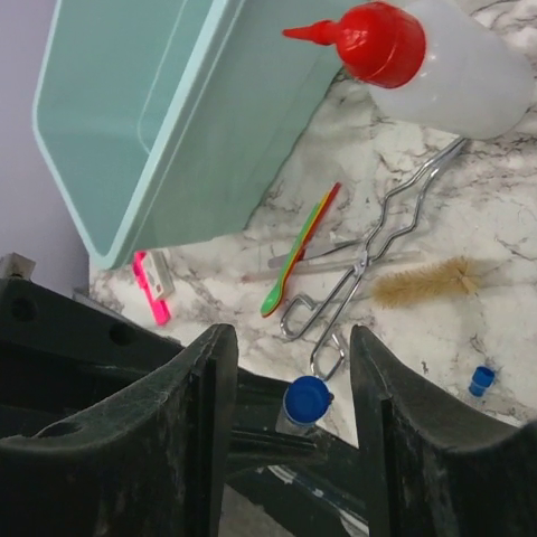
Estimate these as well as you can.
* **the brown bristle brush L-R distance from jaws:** right 98 millimetres
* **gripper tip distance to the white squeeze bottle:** 153 millimetres
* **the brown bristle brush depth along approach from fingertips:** 134 millimetres
